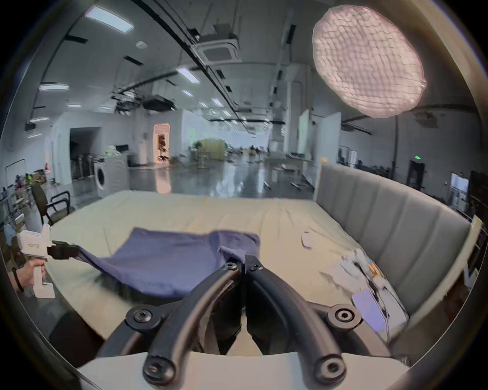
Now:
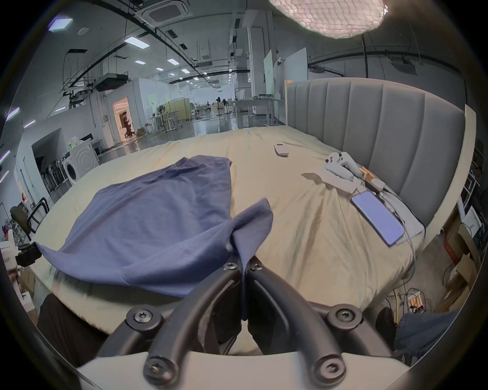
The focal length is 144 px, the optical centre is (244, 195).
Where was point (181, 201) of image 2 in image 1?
hidden
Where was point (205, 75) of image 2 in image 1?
[243, 120]
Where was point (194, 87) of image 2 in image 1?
[231, 128]
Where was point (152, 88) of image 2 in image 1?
[193, 121]
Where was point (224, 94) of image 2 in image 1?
[257, 141]
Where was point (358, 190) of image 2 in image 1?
[360, 289]
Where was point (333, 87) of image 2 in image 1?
[364, 183]
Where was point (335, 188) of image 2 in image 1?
[341, 288]
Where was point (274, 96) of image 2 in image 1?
[304, 156]
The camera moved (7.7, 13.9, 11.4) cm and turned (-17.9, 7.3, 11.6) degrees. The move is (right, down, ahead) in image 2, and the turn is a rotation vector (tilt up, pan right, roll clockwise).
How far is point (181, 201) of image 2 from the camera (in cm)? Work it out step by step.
In image 1: hidden, so can't triangulate
Depth ~ 35.9 cm
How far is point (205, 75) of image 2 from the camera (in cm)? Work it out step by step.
In image 1: (243, 120)
Lens distortion: too large to triangulate
Depth ~ 522.6 cm
